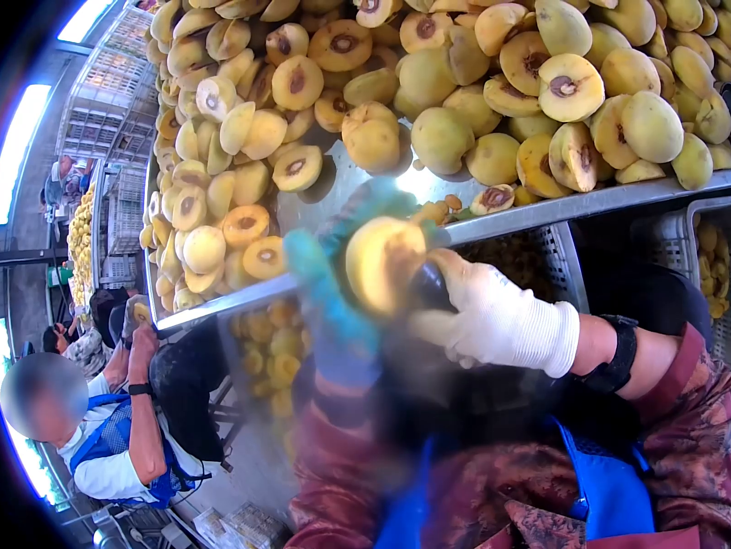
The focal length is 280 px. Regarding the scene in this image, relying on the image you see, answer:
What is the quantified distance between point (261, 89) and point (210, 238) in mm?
212

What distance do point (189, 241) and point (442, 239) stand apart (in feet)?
1.04

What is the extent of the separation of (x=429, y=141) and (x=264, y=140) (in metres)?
0.20

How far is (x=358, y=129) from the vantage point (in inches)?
10.85

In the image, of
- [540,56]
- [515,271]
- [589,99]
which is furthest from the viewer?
[515,271]

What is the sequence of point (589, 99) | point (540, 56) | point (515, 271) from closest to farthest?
point (589, 99) < point (540, 56) < point (515, 271)

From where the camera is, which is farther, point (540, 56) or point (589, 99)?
point (540, 56)

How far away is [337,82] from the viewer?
0.981ft

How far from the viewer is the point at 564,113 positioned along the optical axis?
0.16 m

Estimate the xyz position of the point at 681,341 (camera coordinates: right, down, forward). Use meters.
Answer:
(0.251, 0.055, 0.110)

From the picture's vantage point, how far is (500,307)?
164 millimetres

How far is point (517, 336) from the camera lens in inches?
6.14

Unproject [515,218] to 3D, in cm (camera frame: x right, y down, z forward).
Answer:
(12.9, -5.0, 21.6)

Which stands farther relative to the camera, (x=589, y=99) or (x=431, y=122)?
(x=431, y=122)

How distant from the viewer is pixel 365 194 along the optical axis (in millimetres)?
185

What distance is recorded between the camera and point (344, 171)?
0.34m

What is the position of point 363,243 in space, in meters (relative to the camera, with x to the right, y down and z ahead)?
(-0.001, -0.020, 0.181)

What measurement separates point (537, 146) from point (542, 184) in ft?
0.13

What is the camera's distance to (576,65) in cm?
13.0

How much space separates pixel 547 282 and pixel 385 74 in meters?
0.50

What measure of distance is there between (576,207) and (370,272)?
7.44 inches

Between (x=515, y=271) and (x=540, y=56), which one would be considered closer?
(x=540, y=56)

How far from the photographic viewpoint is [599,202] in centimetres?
18.0
